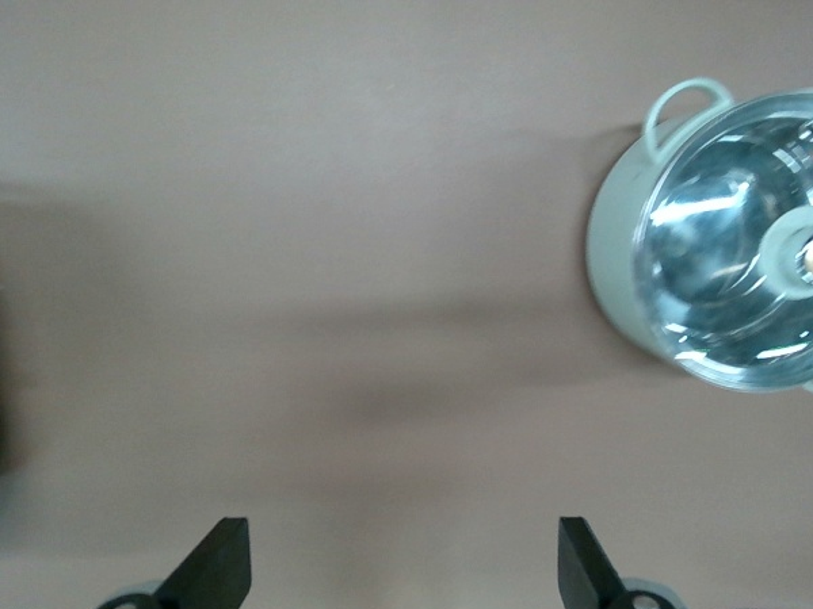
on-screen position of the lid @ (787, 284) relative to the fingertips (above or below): Above.
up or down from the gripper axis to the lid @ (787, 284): Up.
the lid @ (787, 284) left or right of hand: Right.
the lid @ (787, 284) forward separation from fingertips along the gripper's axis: 9 inches.
